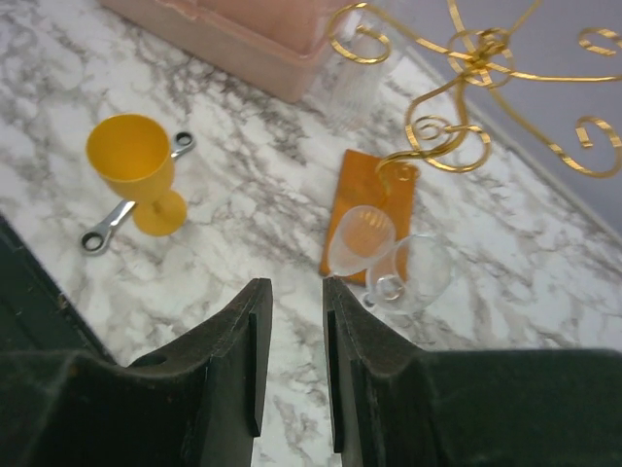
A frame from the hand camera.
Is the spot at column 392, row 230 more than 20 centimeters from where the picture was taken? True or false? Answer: True.
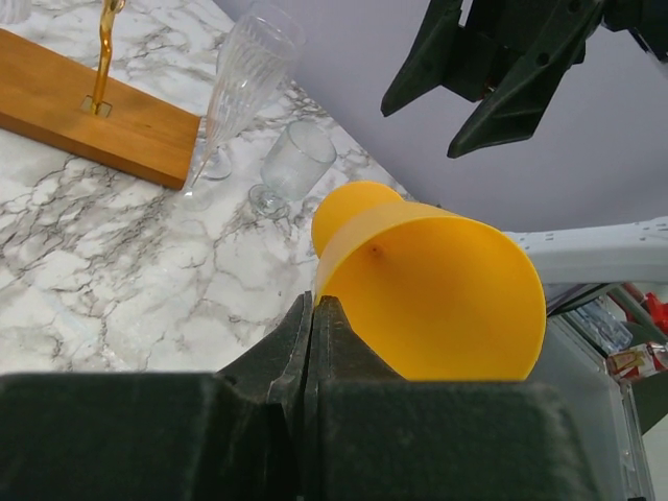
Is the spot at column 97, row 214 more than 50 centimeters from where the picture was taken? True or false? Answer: False.
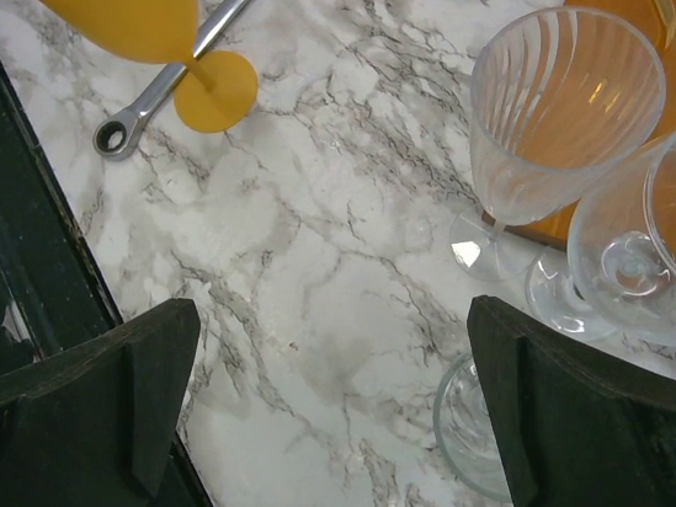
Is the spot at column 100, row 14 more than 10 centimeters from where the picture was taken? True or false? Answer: True.
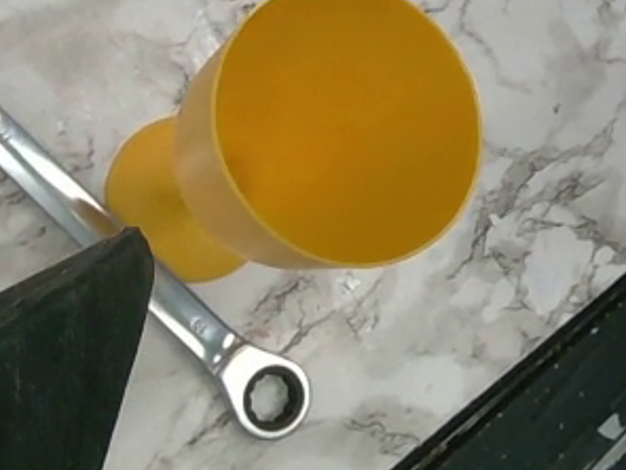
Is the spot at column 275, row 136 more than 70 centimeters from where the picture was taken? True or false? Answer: False.
